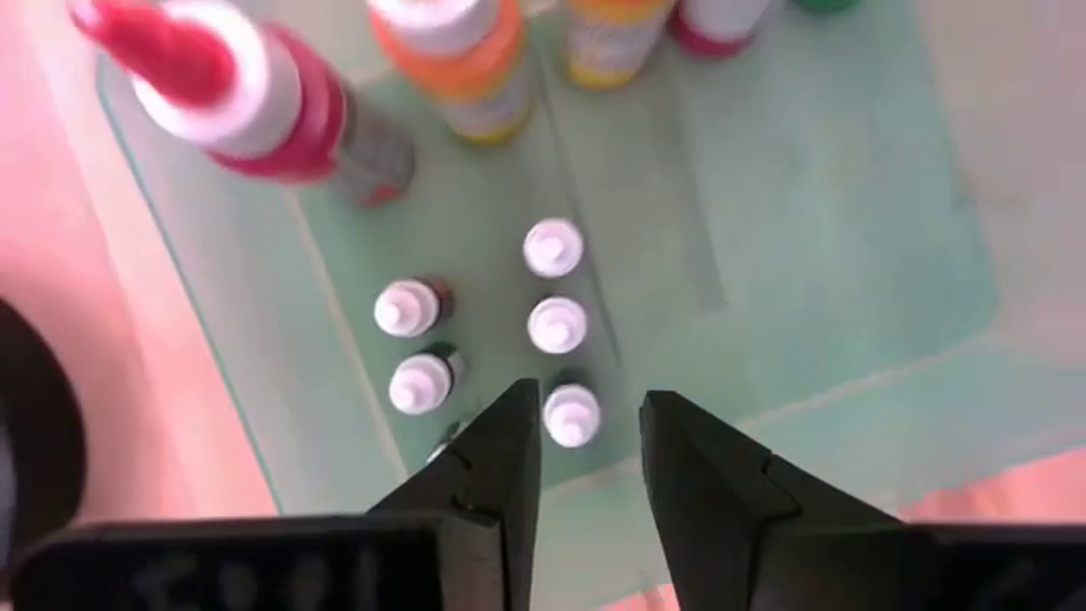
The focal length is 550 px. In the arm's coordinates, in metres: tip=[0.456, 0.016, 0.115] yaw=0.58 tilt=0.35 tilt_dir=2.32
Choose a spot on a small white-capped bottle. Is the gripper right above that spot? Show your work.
Small white-capped bottle: pixel (555, 319)
Going straight down, the gripper lands at: (592, 360)
Offset right in the image ≈ -0.012 m
Offset up in the image ≈ 0.016 m
Image right, in the arm's axes = (cos(yaw), sin(yaw)) = (cos(0.58), sin(0.58)) = (0.836, 0.548)
Image up, in the arm's axes = (-sin(yaw), cos(yaw)) = (-0.548, 0.836)
Move = offset right × image right + offset up × image up = -0.012 × (0.836, 0.548) + 0.016 × (-0.548, 0.836) = (-0.019, 0.007) m
Target = tip + move = (0.456, 0.016) + (-0.019, 0.007) = (0.437, 0.023) m
Length of the move = √((-0.019)² + 0.007²) = 0.02025 m
Lined up (within 0.02 m)? 0.02025 ≥ 0.02, so no
